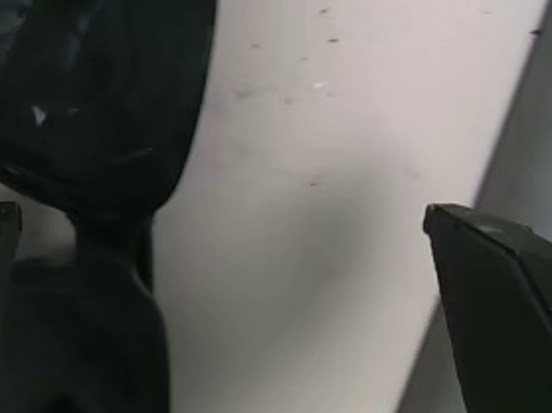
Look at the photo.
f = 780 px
The z-distance from the camera to pixel (86, 50) is 4.7 inches.
Comparing how far pixel (270, 44) and pixel (186, 105) are from the camera, the farther is pixel (270, 44).
Measured from the camera, the closer of pixel (315, 249) and pixel (115, 119) is pixel (115, 119).
In the real scene, pixel (315, 249) and pixel (86, 50) are separated by 3.2 inches, point to point.
